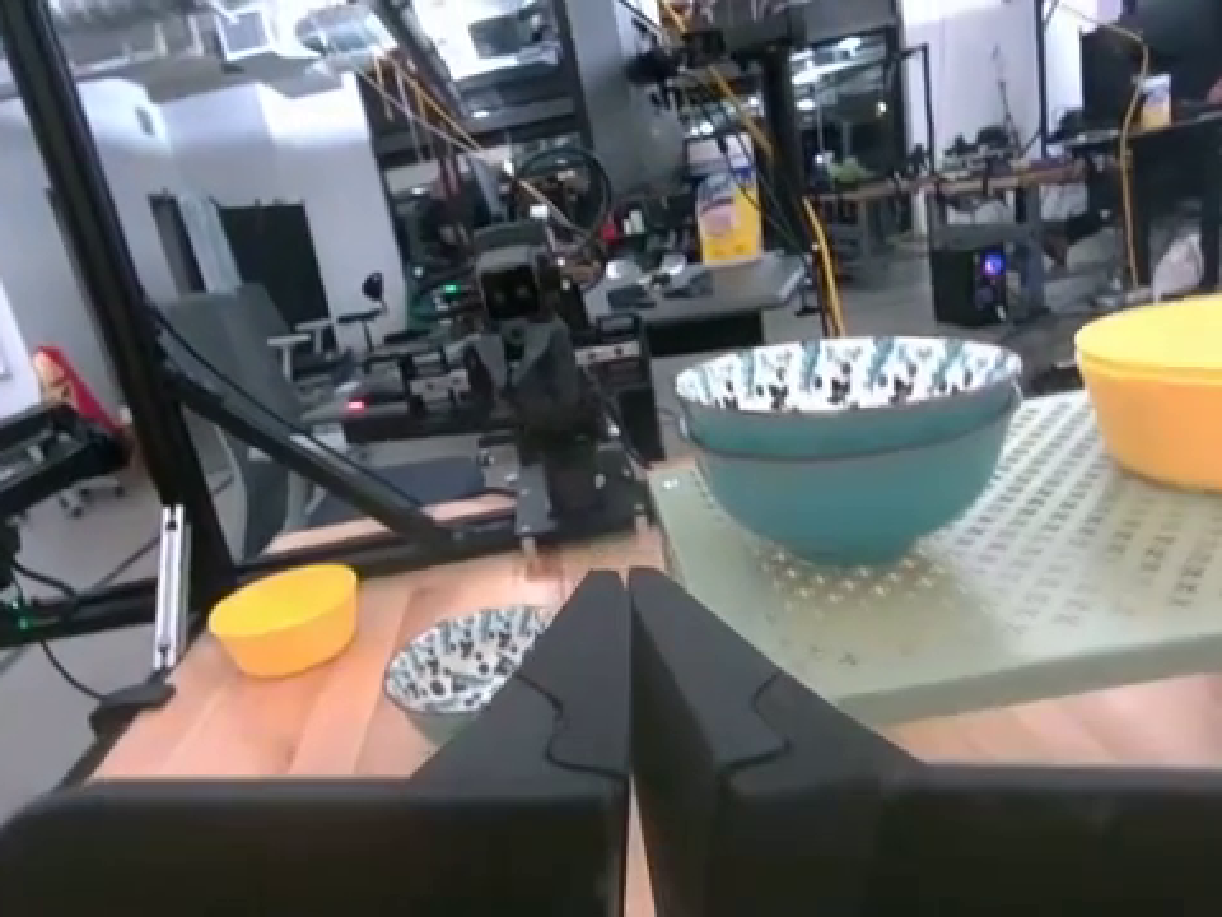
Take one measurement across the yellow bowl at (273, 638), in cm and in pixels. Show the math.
Real size ≈ 10.3 cm
Opposite edges: (222, 644), (355, 600)
Apparent size = sqrt((355 - 222)^2 + (644 - 600)^2) = 140 px
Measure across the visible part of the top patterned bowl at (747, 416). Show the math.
Real size ≈ 10.5 cm
Opposite edges: (684, 407), (1017, 387)
Apparent size = sqrt((1017 - 684)^2 + (407 - 387)^2) = 334 px
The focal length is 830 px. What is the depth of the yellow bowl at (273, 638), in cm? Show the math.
Depth = focal length * real size / apparent size = 830 * 10.3 / 140 = 61.1 cm
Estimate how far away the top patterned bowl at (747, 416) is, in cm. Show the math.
Depth = focal length * real size / apparent size = 830 * 10.5 / 334 = 26.1 cm
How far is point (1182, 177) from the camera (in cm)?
377.5
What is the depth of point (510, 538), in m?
0.789
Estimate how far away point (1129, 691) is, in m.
0.432
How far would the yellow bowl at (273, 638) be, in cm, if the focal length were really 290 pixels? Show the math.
Depth = focal length * real size / apparent size = 290 * 10.3 / 140 = 21.3 cm
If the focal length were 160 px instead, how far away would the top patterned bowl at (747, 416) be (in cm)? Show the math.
Depth = focal length * real size / apparent size = 160 * 10.5 / 334 = 5.0 cm
